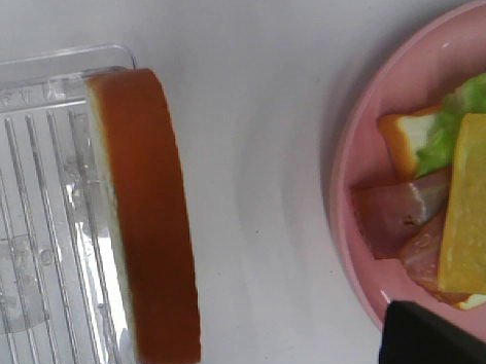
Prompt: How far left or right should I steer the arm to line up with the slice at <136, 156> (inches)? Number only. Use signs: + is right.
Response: -0.4

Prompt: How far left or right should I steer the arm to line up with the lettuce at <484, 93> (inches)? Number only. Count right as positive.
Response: 6.0

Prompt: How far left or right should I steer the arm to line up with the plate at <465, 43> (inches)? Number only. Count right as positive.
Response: 6.0

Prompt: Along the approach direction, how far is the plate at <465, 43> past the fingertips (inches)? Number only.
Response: 7.0

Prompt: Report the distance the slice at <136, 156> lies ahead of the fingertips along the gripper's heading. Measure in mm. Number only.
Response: 35

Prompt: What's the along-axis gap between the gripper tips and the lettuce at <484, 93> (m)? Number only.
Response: 0.152

